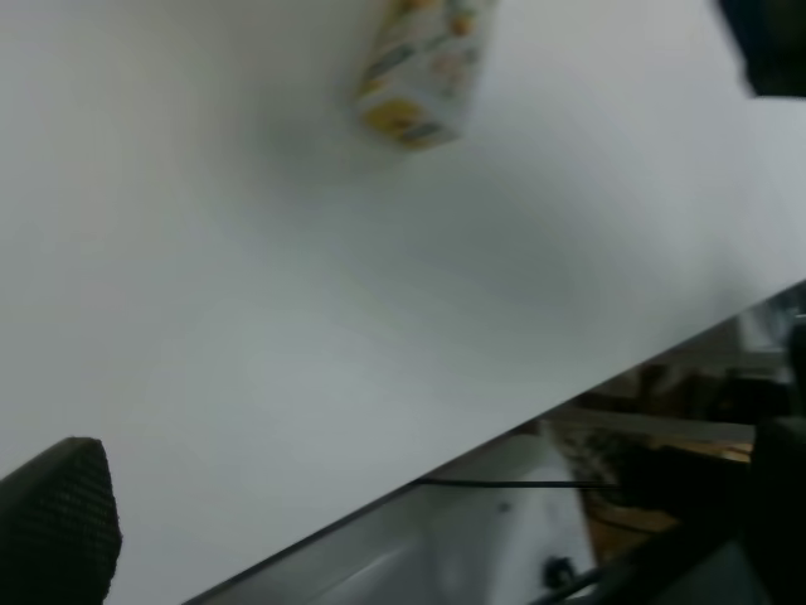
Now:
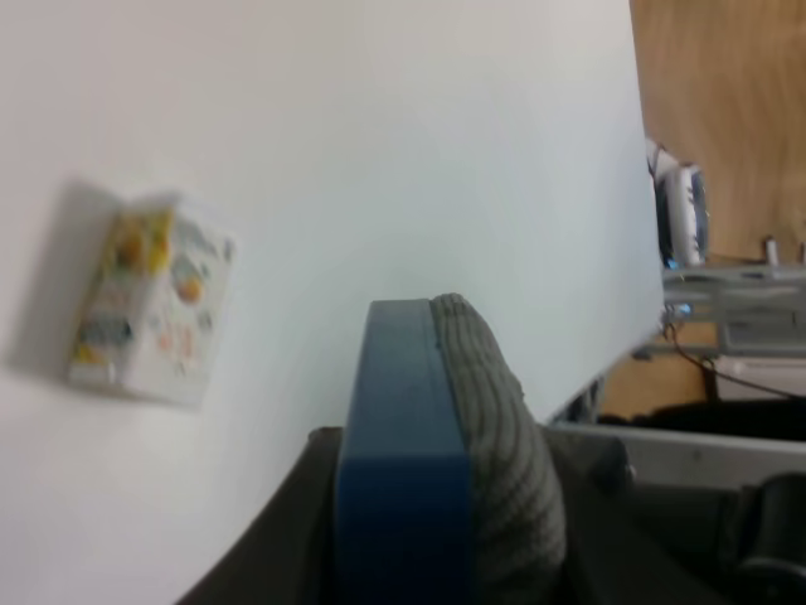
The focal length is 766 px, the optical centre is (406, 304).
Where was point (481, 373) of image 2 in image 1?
moved
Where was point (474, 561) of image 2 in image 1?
moved
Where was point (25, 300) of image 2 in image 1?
[325, 39]
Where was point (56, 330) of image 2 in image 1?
[347, 70]
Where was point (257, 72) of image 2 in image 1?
out of view
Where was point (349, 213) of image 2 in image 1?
[598, 22]
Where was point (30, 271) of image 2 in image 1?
[329, 15]
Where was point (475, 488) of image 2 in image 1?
moved
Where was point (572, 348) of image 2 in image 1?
out of view
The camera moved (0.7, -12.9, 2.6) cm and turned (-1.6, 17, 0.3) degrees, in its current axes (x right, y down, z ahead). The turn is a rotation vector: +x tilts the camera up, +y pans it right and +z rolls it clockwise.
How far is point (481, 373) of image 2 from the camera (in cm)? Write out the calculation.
Same point in image 1: it moved, so can't triangulate
Depth by eye ≈ 10.9 cm
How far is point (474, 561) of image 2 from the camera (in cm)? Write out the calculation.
Same point in image 1: it moved, so can't triangulate
Depth by eye ≈ 8.2 cm
